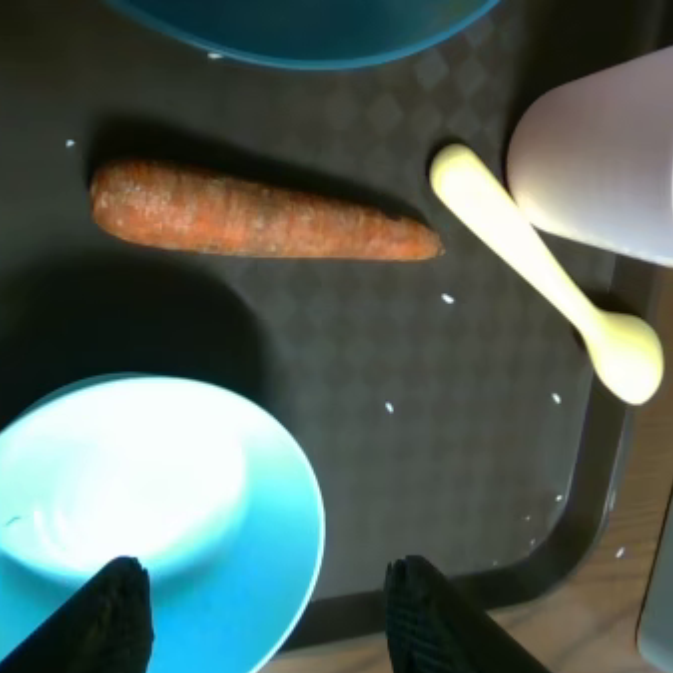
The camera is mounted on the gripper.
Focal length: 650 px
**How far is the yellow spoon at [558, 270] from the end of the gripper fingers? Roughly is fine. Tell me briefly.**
It's 225 mm.

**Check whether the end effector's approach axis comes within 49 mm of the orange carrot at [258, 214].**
yes

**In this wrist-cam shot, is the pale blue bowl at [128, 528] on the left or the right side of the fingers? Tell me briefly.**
Left, no doubt.

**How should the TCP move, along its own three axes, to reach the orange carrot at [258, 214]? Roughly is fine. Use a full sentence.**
Move the gripper 1 mm to the left, 23 mm up and 132 mm forward.

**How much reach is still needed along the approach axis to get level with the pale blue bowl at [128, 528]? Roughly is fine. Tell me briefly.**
Something like 115 mm.

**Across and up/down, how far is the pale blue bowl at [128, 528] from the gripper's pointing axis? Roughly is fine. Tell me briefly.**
Go 48 mm to the left and 88 mm down.

